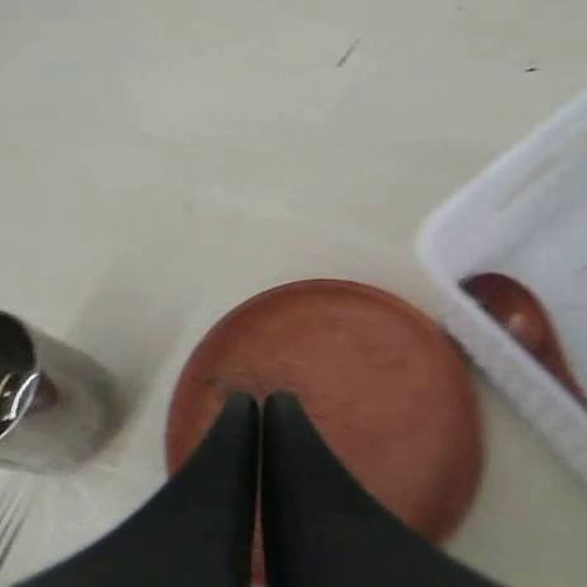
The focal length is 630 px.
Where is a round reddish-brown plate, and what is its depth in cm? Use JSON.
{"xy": [346, 384], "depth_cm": 31.3}
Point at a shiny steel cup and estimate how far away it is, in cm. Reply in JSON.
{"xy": [3, 389], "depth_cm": 33.4}
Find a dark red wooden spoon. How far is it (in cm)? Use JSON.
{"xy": [514, 310], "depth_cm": 29.0}
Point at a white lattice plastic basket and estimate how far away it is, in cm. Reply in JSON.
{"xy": [512, 179], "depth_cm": 28.2}
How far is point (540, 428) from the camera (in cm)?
27.8
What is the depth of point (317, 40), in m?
0.40
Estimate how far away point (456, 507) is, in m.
0.28
